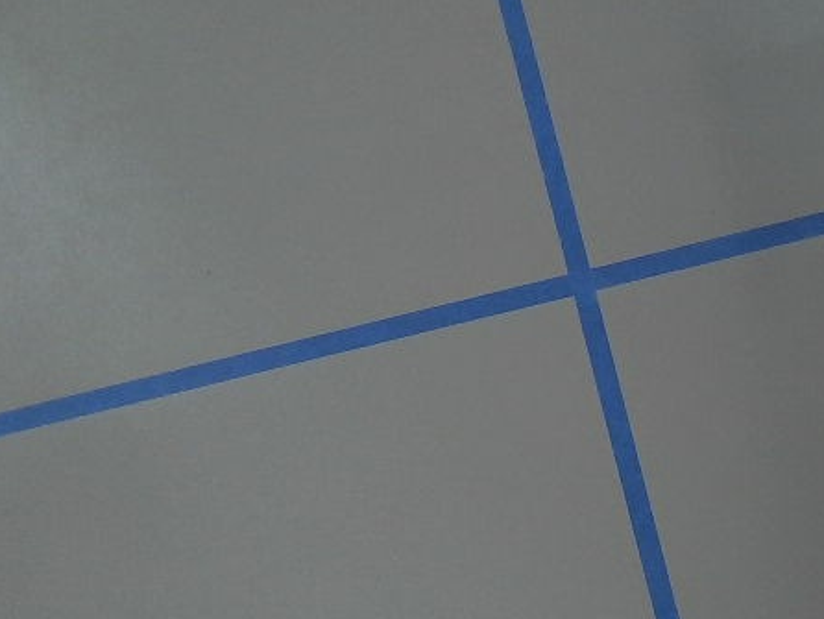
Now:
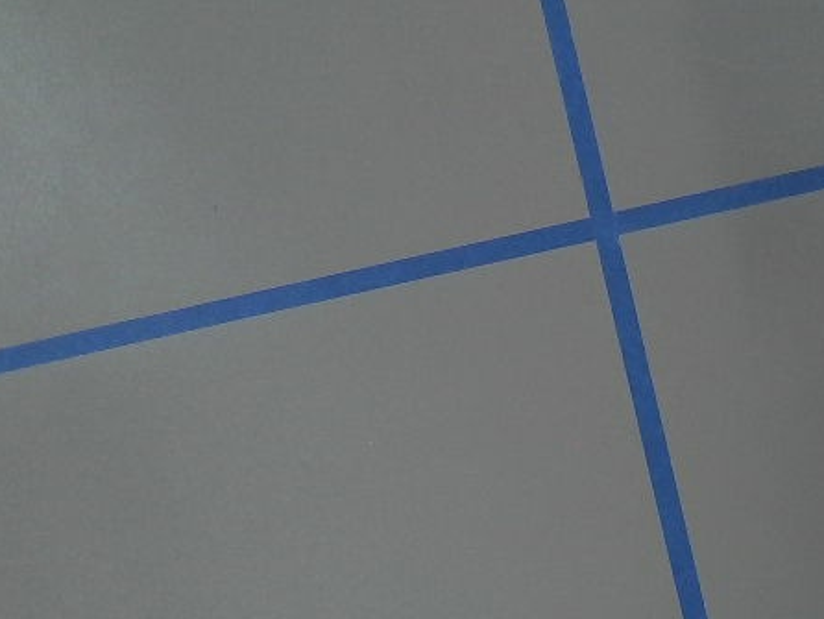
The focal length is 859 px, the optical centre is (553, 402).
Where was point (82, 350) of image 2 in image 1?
[82, 411]
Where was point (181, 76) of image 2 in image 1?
[175, 147]
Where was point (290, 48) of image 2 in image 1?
[278, 119]
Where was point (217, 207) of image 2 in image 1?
[210, 272]
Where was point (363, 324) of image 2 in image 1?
[351, 381]
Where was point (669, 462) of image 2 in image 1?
[649, 509]
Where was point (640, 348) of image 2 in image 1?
[618, 398]
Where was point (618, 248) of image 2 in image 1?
[595, 303]
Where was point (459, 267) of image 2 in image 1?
[442, 324]
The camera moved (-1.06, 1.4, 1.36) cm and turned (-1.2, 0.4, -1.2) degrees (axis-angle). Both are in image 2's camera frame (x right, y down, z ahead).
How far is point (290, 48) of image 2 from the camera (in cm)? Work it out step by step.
Same point in image 1: (278, 119)
Lens distortion: small
With the camera's turn undone = (278, 119) rotated by (1.2, -0.4, 1.2) degrees = (276, 92)
Disparity in y = 92 - 48 = 44 px
Pixels from centre = 92 - 402 = -310 px
Depth = (focal length × move down - pixels from centre × move ahead) / disparity = (859 × 1.4 - (-310) × 1.36) / 44 = (1202.6 - (-421.6)) / 44 = 1624.2 / 44 = 36.9 cm
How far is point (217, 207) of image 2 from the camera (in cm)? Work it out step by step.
Same point in image 1: (210, 272)
Lens distortion: small
With the camera's turn undone = (210, 272) rotated by (1.2, -0.4, 1.2) degrees = (205, 246)
Disparity in y = 246 - 207 = 39 px
Pixels from centre = 246 - 402 = -156 px
Depth = (focal length × move down - pixels from centre × move ahead) / disparity = (859 × 1.4 - (-156) × 1.36) / 39 = (1202.6 - (-212.16)) / 39 = 1414.76 / 39 = 36.3 cm
